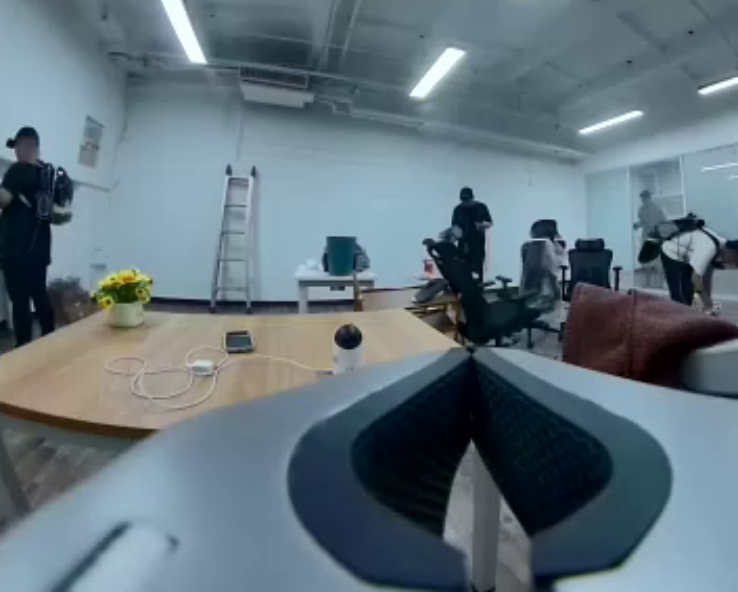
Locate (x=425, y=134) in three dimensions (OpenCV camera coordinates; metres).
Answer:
(0.816, -2.561, 4.581)

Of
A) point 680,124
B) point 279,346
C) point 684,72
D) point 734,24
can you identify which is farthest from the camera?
point 680,124

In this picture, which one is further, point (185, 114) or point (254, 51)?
point (185, 114)

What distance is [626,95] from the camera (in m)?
3.45

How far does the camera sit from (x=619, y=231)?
4559mm

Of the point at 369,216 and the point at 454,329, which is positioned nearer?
the point at 454,329

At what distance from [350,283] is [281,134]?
310.2 cm

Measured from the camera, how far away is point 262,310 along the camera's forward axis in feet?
14.22

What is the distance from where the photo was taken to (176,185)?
405.8cm

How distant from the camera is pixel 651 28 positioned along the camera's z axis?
190.0 centimetres

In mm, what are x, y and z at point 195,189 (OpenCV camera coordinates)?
(-2408, -1279, 4121)

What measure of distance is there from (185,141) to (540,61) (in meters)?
5.25

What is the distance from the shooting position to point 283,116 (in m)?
4.18

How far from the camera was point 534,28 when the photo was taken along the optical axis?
252.9cm

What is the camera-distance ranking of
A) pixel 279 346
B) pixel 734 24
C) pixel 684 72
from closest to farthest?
pixel 279 346 → pixel 734 24 → pixel 684 72

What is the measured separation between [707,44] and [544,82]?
2666mm

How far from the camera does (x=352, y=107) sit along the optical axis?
390.1cm

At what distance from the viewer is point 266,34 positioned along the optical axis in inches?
116.69

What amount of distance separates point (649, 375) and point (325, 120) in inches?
195.61

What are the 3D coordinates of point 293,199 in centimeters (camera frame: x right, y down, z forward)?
(-108.8, -128.4, 439.5)

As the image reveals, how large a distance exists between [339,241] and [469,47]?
330.5 centimetres

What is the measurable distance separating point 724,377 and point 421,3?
3949mm

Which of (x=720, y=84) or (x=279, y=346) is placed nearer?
(x=279, y=346)
